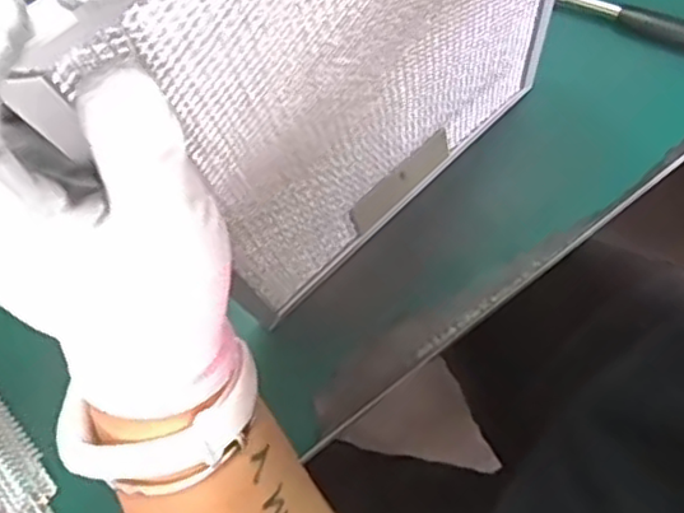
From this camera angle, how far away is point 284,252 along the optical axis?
1.483 feet

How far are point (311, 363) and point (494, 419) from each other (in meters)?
0.279

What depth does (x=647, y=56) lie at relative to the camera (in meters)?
0.556

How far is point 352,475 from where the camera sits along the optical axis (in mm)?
661

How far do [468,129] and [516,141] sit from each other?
48 millimetres

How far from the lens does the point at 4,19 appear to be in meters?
0.189

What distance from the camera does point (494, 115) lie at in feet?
1.781

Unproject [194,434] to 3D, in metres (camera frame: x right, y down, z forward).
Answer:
(-0.049, 0.062, 0.289)

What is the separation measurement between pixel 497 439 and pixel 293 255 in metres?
0.356

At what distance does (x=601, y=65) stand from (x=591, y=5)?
0.047 metres

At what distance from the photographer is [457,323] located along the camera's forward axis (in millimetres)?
512

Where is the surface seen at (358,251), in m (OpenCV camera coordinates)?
(0.015, -0.005, 0.538)

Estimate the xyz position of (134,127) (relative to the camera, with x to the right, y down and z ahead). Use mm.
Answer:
(-56, -37, 222)

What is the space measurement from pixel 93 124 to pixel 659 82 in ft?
1.542

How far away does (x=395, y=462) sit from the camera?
27.24 inches

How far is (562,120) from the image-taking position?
56.1cm

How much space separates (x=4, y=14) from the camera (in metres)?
0.190
